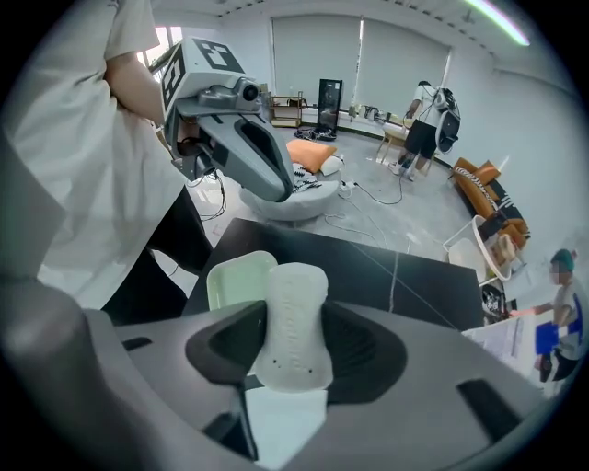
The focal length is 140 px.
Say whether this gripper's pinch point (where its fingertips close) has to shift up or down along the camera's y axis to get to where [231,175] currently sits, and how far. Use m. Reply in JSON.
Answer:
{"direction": "up", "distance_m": 0.106}

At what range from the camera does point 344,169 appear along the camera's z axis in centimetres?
161.6

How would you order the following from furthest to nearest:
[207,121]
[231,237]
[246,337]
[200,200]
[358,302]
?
[200,200]
[231,237]
[358,302]
[207,121]
[246,337]

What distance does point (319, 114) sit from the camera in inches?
79.55

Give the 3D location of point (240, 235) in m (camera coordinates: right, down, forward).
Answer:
(-0.081, 0.005, 0.204)

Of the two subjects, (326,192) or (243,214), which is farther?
(243,214)

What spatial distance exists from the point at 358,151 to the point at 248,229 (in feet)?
7.971

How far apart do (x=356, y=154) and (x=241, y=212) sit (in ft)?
6.239

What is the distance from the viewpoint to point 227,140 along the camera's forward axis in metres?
0.098

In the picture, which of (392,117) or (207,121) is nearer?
(207,121)

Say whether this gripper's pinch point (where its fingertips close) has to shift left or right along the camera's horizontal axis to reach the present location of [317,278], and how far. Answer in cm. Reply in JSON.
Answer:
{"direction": "right", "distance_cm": 2.5}

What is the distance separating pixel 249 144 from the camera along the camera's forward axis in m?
0.112

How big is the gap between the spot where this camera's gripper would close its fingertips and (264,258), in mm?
68

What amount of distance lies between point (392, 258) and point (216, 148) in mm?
251

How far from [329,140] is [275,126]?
50.92 inches

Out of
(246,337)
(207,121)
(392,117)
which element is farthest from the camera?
(392,117)

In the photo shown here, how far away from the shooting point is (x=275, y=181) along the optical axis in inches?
4.65

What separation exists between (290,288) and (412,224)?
61.78 inches

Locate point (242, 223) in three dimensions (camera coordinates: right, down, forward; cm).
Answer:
(-8.3, -1.4, 21.5)

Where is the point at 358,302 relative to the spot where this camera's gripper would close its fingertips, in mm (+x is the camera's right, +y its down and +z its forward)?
(85, 32, 42)

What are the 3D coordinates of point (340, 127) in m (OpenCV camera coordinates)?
(0.959, -2.177, 2.422)

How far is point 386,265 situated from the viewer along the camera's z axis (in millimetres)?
172

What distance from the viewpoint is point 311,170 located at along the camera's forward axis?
1.104 meters

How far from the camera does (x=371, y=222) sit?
1.149 m

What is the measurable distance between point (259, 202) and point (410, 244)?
1.326 meters

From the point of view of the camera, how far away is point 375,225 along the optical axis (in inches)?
44.28

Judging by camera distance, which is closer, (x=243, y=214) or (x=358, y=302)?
(x=358, y=302)
